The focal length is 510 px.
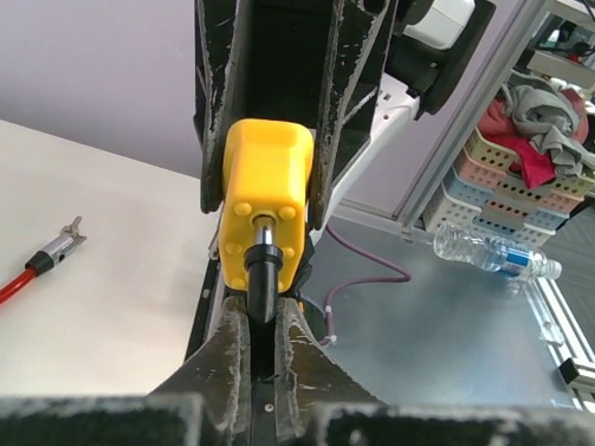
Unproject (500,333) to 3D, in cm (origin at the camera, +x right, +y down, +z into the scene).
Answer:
(29.8, 16.2, 75.5)

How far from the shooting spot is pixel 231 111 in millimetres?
175

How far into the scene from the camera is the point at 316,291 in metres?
0.689

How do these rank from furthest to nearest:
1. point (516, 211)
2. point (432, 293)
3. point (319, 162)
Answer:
point (516, 211), point (432, 293), point (319, 162)

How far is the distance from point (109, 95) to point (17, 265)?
0.337 metres

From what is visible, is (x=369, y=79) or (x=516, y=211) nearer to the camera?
(x=369, y=79)

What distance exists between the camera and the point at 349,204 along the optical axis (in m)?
0.882

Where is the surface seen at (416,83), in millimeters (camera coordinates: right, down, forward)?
(122, -143, 537)

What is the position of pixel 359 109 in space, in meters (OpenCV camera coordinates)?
(0.025, -0.047, 0.214)

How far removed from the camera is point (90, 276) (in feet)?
1.885

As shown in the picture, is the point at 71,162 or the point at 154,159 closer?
the point at 71,162

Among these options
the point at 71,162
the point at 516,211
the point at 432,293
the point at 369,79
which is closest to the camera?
the point at 369,79

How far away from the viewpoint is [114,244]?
627 mm

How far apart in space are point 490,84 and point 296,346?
2.424ft

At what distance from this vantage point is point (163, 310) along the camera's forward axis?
57.3cm

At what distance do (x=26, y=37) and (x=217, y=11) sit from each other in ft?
2.262

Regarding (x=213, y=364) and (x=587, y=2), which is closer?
(x=213, y=364)

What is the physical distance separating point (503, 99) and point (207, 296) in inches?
21.56

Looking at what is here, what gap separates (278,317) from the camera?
0.402 feet

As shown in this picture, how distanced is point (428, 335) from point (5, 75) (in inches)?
28.84

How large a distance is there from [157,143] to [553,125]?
1.981ft

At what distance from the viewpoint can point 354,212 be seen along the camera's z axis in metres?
0.868

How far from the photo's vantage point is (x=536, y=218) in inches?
33.42
